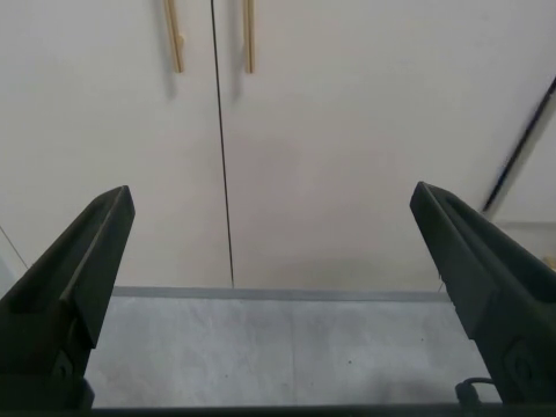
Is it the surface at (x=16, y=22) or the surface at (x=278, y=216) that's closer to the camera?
The surface at (x=16, y=22).

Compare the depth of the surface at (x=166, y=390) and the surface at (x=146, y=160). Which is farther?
The surface at (x=166, y=390).

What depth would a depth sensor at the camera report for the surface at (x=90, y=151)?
20.8 inches.

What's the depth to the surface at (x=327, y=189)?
23.1 inches.

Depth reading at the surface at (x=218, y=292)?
33.3 inches.

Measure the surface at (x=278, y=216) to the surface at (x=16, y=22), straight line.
16.9 inches.

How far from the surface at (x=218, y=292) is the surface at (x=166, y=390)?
9.0 inches.

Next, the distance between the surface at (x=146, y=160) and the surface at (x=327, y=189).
10.7 inches.

